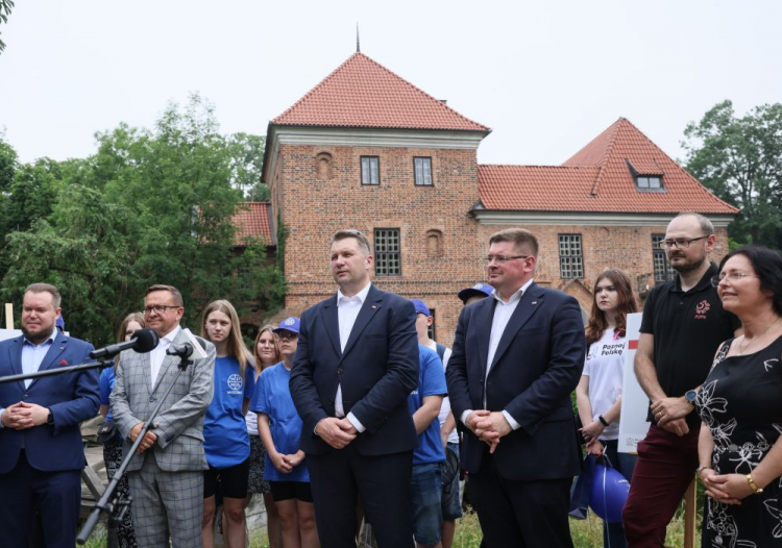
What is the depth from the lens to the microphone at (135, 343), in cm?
391.2
